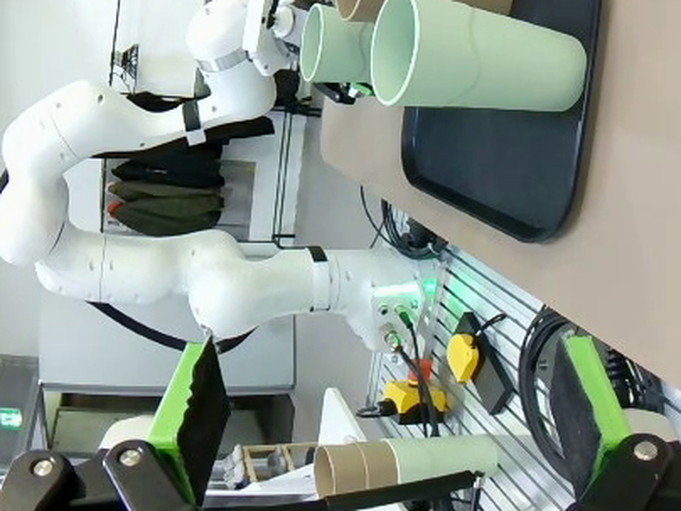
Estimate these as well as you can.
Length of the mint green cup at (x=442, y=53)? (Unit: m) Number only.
0.173
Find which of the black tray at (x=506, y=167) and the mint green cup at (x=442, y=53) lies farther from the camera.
black tray
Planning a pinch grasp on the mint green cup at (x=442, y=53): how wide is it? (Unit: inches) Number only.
2.8
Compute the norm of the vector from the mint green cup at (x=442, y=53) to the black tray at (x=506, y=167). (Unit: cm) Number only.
20.0
